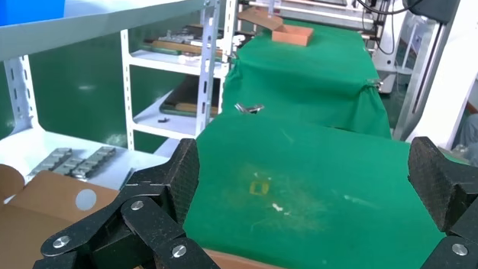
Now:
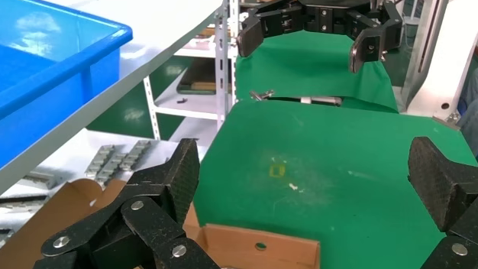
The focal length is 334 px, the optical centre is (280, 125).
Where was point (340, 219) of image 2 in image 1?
[333, 251]
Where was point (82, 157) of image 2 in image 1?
[32, 157]
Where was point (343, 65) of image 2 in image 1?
[340, 93]
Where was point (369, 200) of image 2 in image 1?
[370, 231]
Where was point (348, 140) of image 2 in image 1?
[344, 162]
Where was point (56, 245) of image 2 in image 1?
on the gripper
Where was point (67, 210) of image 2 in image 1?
out of view
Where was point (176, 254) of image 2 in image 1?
on the gripper
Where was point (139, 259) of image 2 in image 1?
on the gripper
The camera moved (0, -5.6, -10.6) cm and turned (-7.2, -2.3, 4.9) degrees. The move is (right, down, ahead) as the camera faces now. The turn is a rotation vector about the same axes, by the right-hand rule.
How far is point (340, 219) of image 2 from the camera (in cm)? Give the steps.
Match in image 1: (333, 251)
Lens distortion: small
Corrected for the turn = (333, 251) rotated by (7.2, 2.3, -4.9) degrees = (353, 200)
Shift in y = 200 - 219 = -19 px
Pixels from centre = 200 - 125 = 75 px
Depth = (focal length · move down - pixels from centre · move ahead) / shift = (334 · (-5.6) - 75 · (-10.6)) / (-19) = (-1870.4 - (-795)) / (-19) = -1075.4 / (-19) = 56.6 cm
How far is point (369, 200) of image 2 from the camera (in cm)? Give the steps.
Match in image 1: (370, 231)
Lens distortion: small
Corrected for the turn = (370, 231) rotated by (7.2, 2.3, -4.9) degrees = (388, 179)
Shift in y = 179 - 200 = -21 px
Pixels from centre = 179 - 125 = 54 px
Depth = (focal length · move down - pixels from centre · move ahead) / shift = (334 · (-5.6) - 54 · (-10.6)) / (-21) = (-1870.4 - (-572.4)) / (-21) = -1298 / (-21) = 61.8 cm
